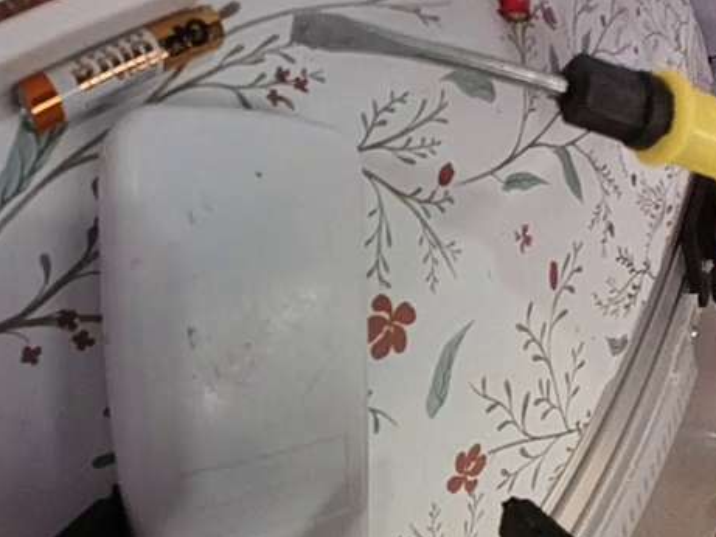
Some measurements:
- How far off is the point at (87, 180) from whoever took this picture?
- 89 mm
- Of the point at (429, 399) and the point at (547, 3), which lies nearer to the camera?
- the point at (429, 399)
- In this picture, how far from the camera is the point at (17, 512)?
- 79 mm
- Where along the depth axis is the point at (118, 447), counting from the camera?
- 81 mm
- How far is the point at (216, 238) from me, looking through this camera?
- 86 mm
